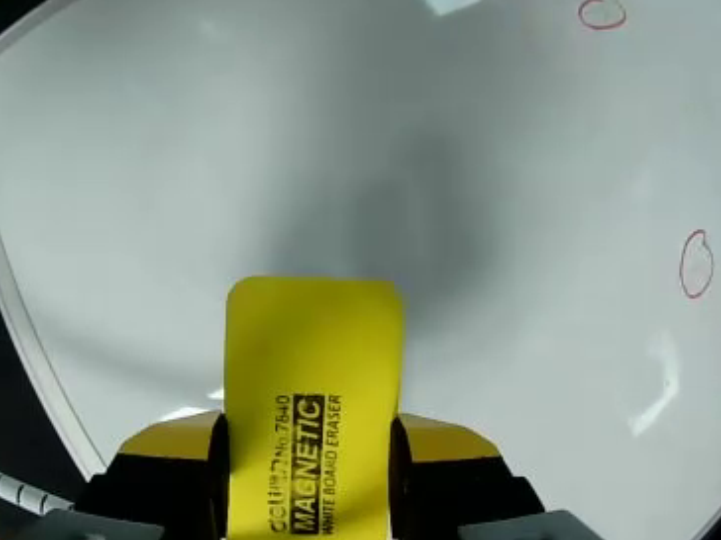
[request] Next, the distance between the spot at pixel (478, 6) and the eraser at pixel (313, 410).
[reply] 208 millimeters
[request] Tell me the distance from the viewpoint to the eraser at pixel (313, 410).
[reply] Close to 98 millimeters.
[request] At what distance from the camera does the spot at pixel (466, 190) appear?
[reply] I'd say 183 millimeters.
